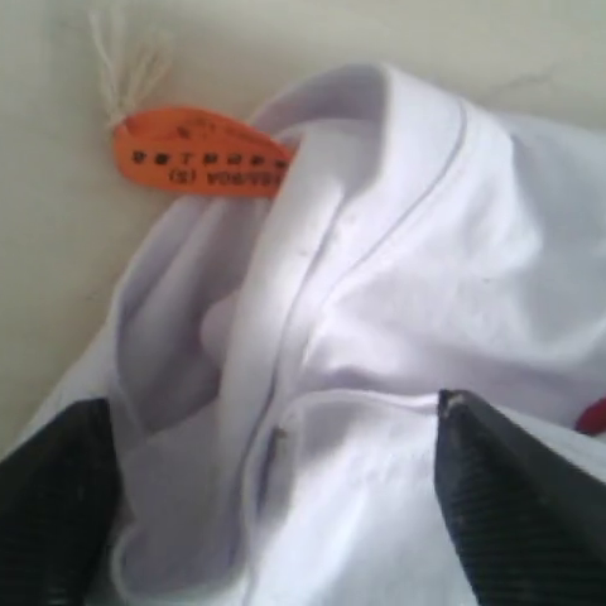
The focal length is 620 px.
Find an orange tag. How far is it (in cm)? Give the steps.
Pixel: (187, 150)
Opposite edges: (194, 194), (208, 112)
Apparent size = √((208 - 194)² + (194 - 112)²) = 83 px
Real size ≈ 1.7 cm
Depth = focal length × real size / apparent size = 620 × 1.7 / 83 = 12.7 cm
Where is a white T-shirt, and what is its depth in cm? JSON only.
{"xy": [442, 243], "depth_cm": 13.7}
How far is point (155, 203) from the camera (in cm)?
14.4
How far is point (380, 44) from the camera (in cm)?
14.5
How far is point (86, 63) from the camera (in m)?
0.135
